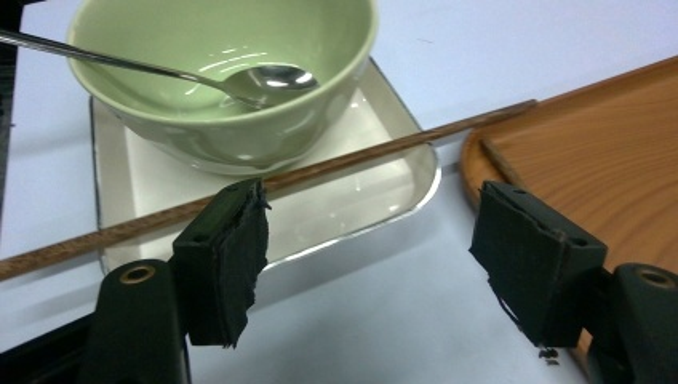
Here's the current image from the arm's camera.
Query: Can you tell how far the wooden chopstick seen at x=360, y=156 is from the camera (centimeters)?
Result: 15.7 centimeters.
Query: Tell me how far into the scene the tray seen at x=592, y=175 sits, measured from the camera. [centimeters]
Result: 17.4 centimeters.
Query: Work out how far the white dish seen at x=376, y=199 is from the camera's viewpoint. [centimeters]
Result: 16.9 centimeters.
